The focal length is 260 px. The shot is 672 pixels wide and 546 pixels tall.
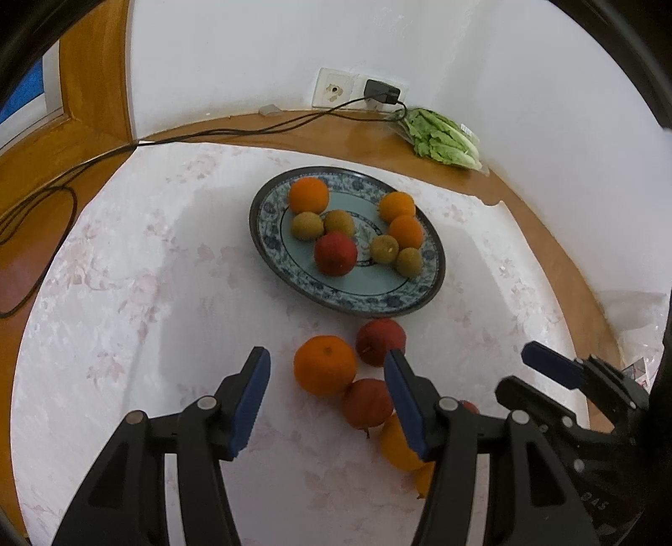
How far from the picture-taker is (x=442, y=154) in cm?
41.1

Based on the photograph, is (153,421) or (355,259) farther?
(355,259)

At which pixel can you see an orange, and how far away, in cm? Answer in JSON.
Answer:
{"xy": [324, 364], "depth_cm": 13.2}

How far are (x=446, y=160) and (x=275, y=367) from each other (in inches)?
18.75

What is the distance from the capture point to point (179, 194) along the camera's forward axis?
0.21m

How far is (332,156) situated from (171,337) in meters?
0.30

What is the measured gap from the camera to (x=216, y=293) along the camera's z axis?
0.17 m

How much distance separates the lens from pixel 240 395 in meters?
0.08

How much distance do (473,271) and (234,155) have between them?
1.019ft

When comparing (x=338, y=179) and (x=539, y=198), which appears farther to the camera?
(x=539, y=198)

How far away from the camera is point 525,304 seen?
0.24 m

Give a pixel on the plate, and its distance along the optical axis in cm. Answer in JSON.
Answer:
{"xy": [422, 300], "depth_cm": 18.7}

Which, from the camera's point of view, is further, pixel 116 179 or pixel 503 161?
pixel 503 161

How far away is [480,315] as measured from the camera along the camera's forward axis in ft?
0.72

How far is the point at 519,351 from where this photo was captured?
20.7 cm

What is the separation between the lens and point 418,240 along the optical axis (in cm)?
21.1

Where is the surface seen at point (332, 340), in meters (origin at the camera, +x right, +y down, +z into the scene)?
(0.004, 0.029, 0.141)

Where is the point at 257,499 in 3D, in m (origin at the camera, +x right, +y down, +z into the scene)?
(-0.038, 0.118, 0.103)

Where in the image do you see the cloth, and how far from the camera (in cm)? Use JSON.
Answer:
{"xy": [126, 294], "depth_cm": 14.6}

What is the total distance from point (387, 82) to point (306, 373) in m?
0.62
